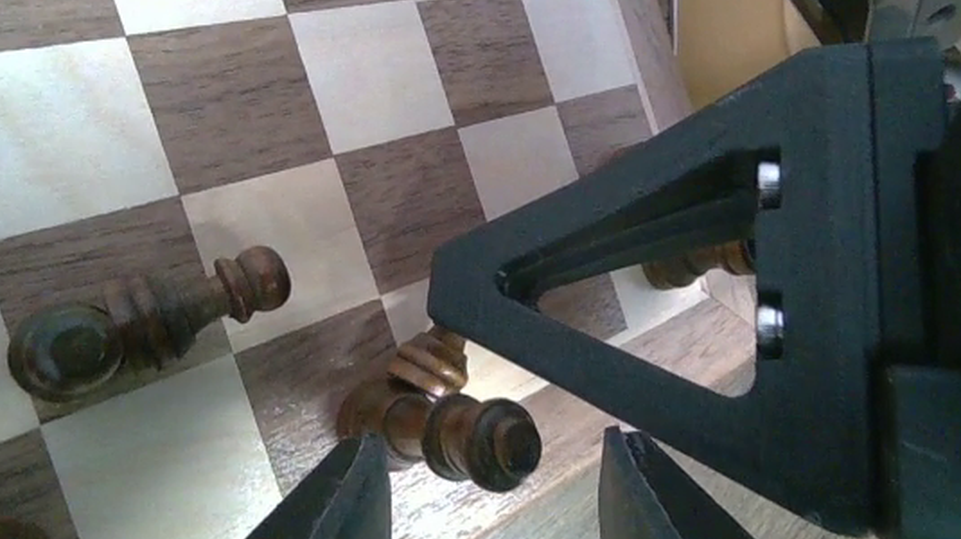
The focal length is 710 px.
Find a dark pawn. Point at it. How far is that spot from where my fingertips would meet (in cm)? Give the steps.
Where the fingertips would meet: pixel (496, 476), depth ≈ 9.5 cm
Dark pawn: pixel (67, 349), depth ≈ 9.0 cm
Ahead = object depth − fingertip depth = 9.0 − 9.5 = -0.5 cm
Right of the fingertips ≈ -5.5 cm
Down from the fingertips ≈ -1.8 cm
Total distance = √(ahead² + right² + down²) = √((-0.5)² + (-5.5)² + (-1.8)²) = 5.8 cm
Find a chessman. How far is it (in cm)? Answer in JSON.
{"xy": [482, 442], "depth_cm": 9.7}
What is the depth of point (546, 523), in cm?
18.6
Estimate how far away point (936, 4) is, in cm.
12.8
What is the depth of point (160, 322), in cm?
10.6
